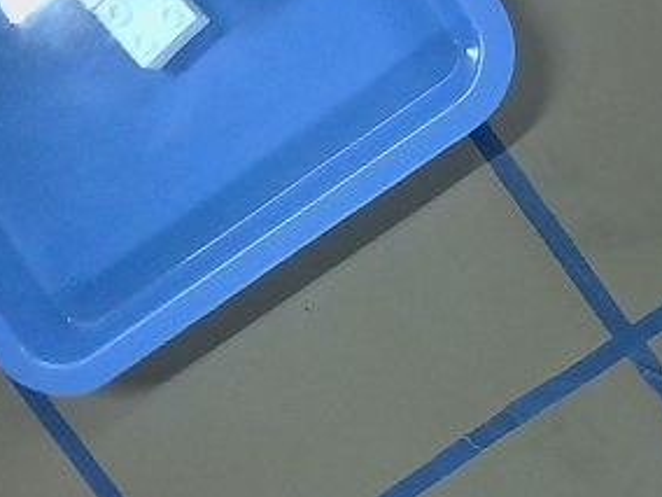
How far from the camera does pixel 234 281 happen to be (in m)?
0.465

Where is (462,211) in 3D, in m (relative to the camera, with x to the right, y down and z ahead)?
(0.057, -0.016, 0.469)

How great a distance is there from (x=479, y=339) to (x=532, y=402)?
1.45 inches

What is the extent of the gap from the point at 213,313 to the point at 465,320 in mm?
114

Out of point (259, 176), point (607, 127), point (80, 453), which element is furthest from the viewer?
point (80, 453)

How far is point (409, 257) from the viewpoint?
1.565 ft

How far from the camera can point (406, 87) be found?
1.528 ft

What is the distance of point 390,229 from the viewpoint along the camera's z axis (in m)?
0.477

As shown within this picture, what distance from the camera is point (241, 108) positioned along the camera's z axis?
0.483m

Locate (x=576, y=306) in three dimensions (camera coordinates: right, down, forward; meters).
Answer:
(0.107, 0.026, 0.464)

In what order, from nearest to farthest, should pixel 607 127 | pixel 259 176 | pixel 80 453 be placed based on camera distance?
pixel 607 127 → pixel 259 176 → pixel 80 453

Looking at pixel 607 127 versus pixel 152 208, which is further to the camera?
pixel 152 208

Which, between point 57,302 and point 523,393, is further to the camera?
point 57,302

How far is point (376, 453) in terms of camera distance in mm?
492

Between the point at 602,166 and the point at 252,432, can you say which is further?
the point at 252,432

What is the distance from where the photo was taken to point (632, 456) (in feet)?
1.533

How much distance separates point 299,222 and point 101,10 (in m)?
0.122

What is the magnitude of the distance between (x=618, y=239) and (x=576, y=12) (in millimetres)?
98

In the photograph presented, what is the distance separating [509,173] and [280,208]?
0.326 feet

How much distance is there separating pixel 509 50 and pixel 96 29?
7.31 inches

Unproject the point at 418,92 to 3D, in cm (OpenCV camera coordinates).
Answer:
(3.8, -6.7, 46.5)

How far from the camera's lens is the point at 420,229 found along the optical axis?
47.4 cm

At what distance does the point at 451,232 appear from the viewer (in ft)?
1.547
